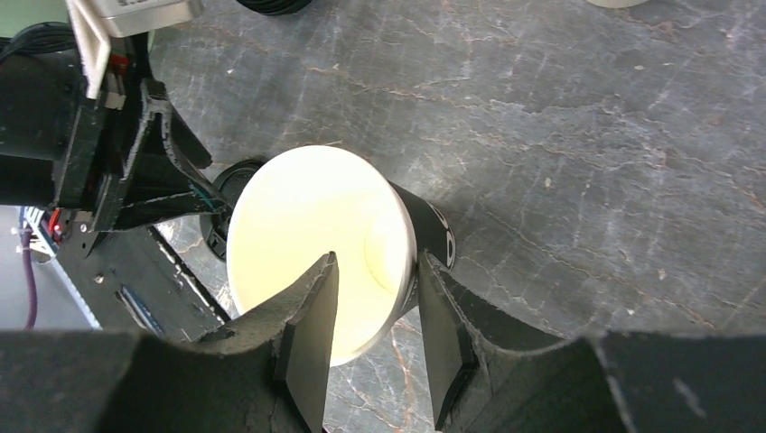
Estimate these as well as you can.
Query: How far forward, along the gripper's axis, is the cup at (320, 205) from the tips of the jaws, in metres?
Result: 0.045 m.
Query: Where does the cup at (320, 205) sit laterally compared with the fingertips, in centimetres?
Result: 2.8 cm to the left.
